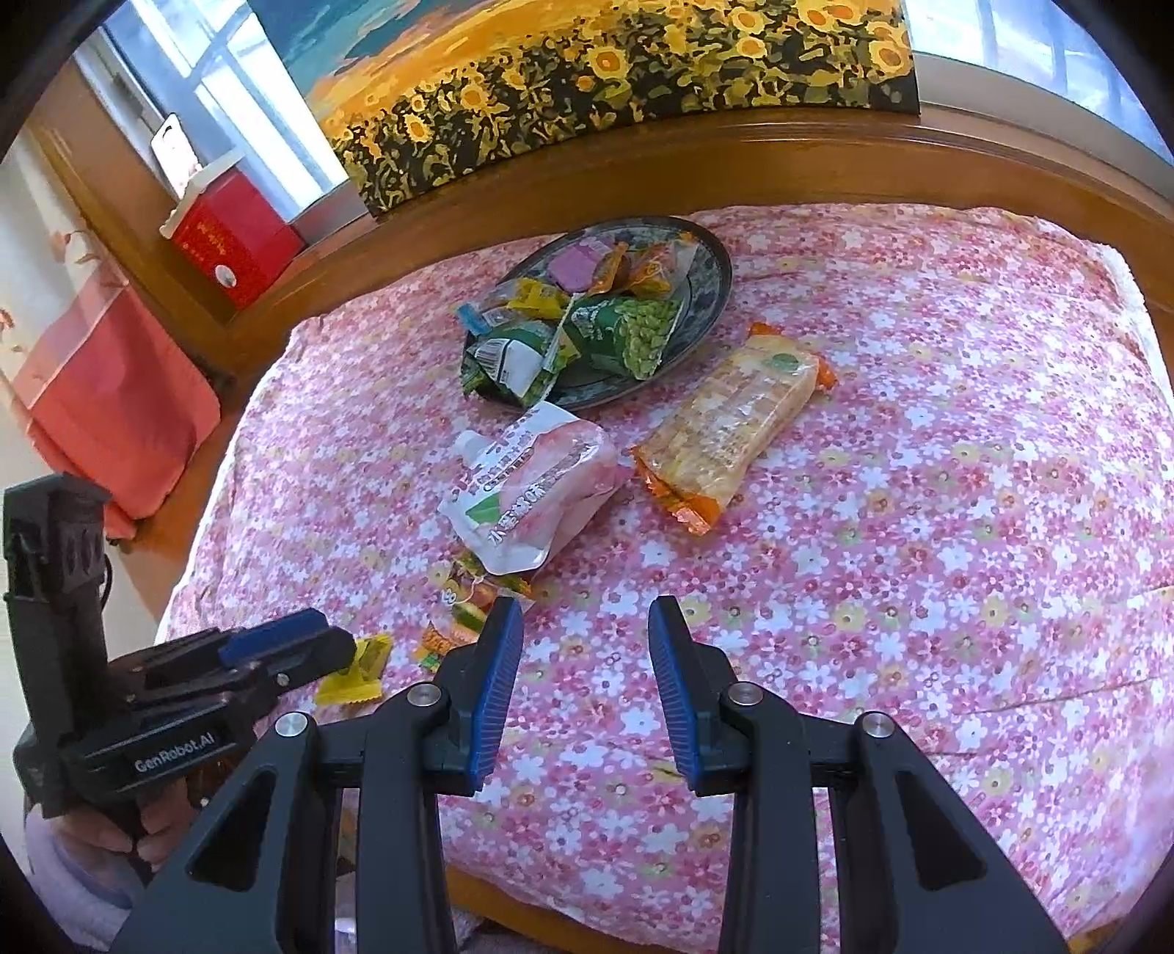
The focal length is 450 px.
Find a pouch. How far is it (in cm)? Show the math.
Pixel: (528, 485)
Endpoints: (458, 537), (592, 423)
Apparent span = √((592 − 458)² + (537 − 423)²) = 176 px
True span ≈ 7.0 cm
Depth = focal length × true span / apparent span = 450 × 7.0 / 176 = 17.9 cm
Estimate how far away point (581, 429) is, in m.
0.179
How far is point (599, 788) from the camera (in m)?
0.122
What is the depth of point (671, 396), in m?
0.216
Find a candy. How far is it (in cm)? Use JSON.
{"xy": [359, 665], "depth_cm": 17.5}
